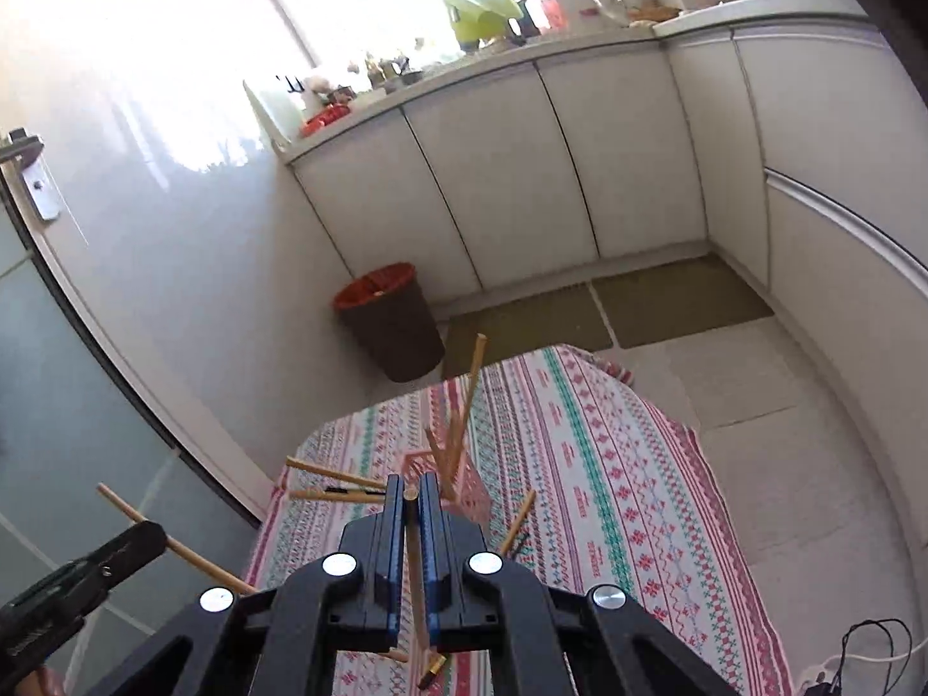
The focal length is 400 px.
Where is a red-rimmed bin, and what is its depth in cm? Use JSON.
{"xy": [385, 310], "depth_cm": 105.6}
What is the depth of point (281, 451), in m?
0.856
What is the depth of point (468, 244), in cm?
116.3
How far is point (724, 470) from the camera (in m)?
0.542
